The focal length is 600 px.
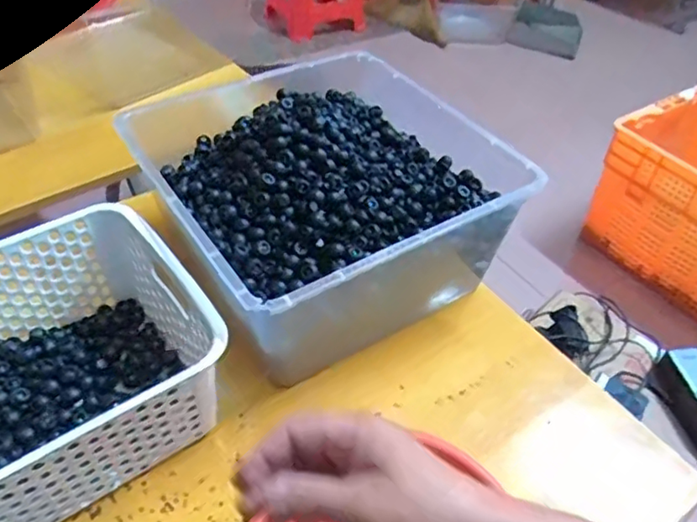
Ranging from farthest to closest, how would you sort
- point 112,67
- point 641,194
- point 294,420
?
point 641,194
point 112,67
point 294,420

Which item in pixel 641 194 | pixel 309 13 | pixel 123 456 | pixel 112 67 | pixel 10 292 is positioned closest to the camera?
pixel 123 456

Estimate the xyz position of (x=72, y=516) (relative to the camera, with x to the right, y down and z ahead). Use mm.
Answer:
(-203, 188, 442)

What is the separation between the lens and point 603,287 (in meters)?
1.400

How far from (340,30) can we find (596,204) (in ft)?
3.935

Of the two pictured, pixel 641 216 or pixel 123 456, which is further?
pixel 641 216

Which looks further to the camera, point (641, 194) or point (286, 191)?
point (641, 194)

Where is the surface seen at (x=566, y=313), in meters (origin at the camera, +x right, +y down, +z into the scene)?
(0.331, 0.080, 0.912)

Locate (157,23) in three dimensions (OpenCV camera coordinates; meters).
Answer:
(-0.336, -0.419, 1.058)

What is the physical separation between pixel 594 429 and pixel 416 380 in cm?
15.4

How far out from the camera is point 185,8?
215.1cm

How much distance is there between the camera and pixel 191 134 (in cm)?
81.4

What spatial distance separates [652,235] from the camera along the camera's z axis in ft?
4.078

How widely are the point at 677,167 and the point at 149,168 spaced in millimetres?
1003

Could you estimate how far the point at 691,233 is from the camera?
1.168 meters

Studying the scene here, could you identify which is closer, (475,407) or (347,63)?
(475,407)

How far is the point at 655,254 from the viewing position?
4.096ft

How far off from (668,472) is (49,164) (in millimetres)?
796

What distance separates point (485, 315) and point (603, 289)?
0.946 m

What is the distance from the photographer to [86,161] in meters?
0.825

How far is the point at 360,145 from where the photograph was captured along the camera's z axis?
0.592m

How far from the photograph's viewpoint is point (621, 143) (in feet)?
4.019

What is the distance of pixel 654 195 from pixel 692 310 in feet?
0.835
